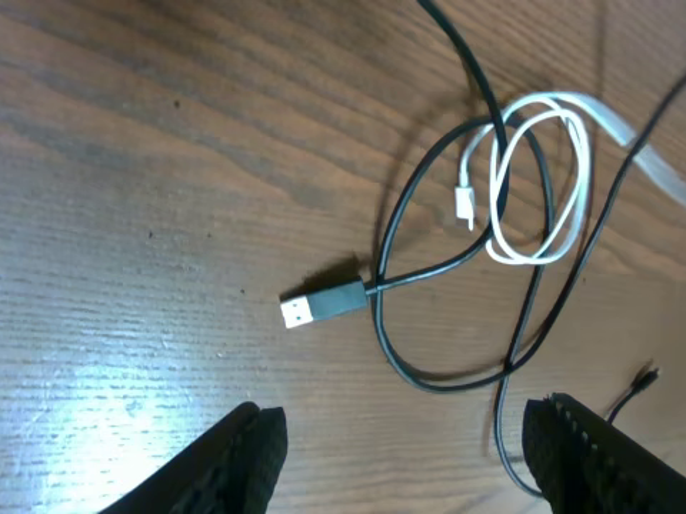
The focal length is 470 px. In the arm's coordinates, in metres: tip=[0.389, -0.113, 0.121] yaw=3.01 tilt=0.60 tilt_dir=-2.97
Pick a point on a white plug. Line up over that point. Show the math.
White plug: at (465, 204)
Where the gripper would land: (234, 261)
Error right in the image ≈ 0.124 m
Error up in the image ≈ 0.015 m
Image right, in the arm's axes = (cos(yaw), sin(yaw)) = (cos(3.01), sin(3.01)) = (-0.991, 0.131)
Image up, in the arm's axes = (-sin(yaw), cos(yaw)) = (-0.131, -0.991)
Move = error right · image right + error up · image up = 0.124 · (-0.991, 0.131) + 0.015 · (-0.131, -0.991) = (-0.125, 0.001) m
Target = tip + move = (0.389, -0.113) + (-0.125, 0.001) = (0.264, -0.112) m
Length of the move = √((-0.125)² + 0.001²) = 0.125 m
Lined up before moving (within 0.02 m)? 0.125 ≥ 0.02, so no
